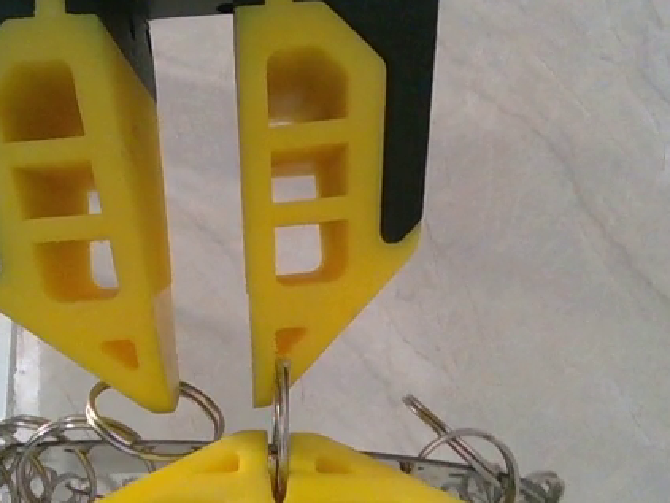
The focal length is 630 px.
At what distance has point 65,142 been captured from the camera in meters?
0.077

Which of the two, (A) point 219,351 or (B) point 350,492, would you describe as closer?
(B) point 350,492

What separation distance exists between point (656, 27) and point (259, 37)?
0.519 m

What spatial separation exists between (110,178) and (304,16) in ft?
0.107

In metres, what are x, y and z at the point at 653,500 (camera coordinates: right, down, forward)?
(0.161, 0.127, 0.338)

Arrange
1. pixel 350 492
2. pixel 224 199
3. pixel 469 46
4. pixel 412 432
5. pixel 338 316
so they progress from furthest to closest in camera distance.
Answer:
pixel 469 46 → pixel 224 199 → pixel 412 432 → pixel 338 316 → pixel 350 492

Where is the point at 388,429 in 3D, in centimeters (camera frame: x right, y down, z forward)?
(2.7, 9.3, 33.5)

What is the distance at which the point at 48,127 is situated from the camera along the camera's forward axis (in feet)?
0.274

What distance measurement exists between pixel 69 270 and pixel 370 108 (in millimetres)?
49

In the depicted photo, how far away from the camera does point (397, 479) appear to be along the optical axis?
77mm

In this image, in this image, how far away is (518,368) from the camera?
14.16 inches

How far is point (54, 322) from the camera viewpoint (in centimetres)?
8.6

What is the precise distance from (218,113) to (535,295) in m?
0.231

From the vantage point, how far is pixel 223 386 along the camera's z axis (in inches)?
13.09

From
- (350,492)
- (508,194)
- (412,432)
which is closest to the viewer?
(350,492)

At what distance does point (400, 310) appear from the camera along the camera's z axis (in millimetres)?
366

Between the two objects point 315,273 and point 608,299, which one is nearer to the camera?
point 315,273

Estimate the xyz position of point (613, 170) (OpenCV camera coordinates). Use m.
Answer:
(0.184, -0.054, 0.433)

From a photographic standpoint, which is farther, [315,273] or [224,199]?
[224,199]

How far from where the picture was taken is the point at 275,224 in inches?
3.40

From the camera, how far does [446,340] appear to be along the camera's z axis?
1.186 feet

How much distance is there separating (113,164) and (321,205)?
0.094 ft

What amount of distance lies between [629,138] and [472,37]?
0.132 meters
